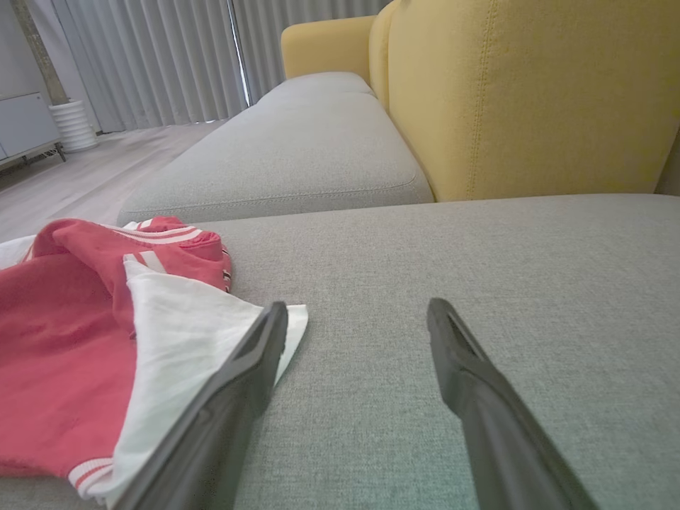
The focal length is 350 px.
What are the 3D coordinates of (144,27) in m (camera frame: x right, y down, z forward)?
(-1.739, -2.024, 3.263)

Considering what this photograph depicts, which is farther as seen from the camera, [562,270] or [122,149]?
[122,149]

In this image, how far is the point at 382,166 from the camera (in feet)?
1.993

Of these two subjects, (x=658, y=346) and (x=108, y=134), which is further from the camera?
(x=108, y=134)

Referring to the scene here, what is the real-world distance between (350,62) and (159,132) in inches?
76.49

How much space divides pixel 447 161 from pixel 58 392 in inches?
21.43

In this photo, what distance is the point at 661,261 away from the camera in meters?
0.244

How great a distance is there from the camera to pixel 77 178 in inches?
87.82

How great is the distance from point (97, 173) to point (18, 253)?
2415 mm

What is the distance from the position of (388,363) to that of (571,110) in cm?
43.6

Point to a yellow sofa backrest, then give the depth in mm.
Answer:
(535, 92), 432 mm

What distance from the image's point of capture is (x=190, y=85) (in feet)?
11.417

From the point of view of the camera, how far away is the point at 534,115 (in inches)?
17.47

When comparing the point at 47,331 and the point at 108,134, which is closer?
the point at 47,331

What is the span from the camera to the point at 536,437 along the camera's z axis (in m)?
0.060

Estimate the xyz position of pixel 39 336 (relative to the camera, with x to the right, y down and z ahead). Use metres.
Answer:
(-0.188, 0.051, 0.216)

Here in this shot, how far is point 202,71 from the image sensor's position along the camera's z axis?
342.3cm

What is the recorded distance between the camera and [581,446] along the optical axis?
137 mm
